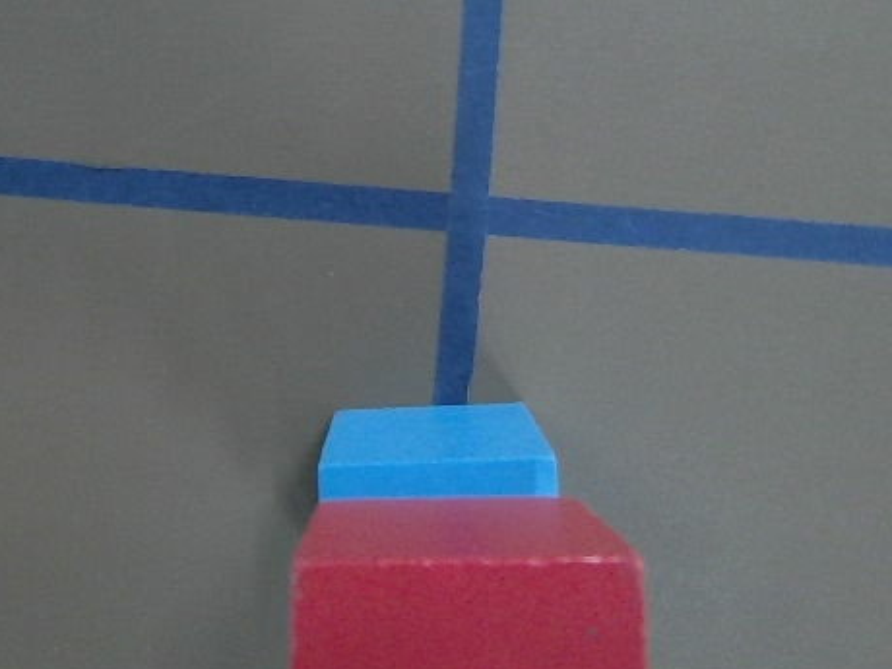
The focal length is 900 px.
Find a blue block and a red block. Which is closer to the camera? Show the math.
Blue block: pixel (448, 450), depth: about 19.4 cm
Red block: pixel (454, 611), depth: about 12.9 cm
Depths: 12.9 < 19.4
Closer: red block
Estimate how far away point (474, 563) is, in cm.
13.0
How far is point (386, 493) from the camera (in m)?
0.185
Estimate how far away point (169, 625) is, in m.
0.242
